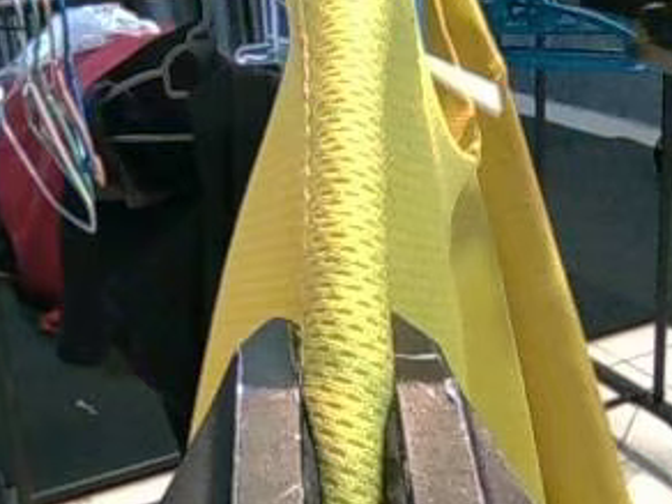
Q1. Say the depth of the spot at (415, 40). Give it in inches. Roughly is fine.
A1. 5 in

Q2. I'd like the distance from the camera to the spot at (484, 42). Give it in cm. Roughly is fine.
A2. 24 cm

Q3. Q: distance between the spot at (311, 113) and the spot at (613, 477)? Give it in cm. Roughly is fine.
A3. 16 cm

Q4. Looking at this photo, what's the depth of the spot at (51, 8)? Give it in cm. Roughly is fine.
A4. 94 cm

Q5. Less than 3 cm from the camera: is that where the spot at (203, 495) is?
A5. no

